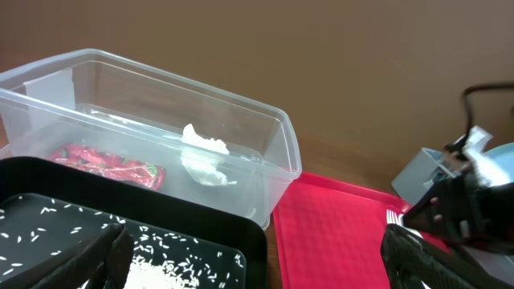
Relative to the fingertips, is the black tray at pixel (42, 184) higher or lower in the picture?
Higher
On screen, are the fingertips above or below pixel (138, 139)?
Below
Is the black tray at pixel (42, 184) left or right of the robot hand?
Left
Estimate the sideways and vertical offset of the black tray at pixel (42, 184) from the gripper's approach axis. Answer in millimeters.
223 mm to the left / 81 mm down
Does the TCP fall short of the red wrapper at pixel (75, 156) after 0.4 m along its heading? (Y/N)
N
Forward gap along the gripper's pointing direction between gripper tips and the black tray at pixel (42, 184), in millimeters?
150 mm
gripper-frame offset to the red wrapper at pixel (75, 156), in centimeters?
20.8 cm to the left / 6.9 cm down / 18.8 cm forward
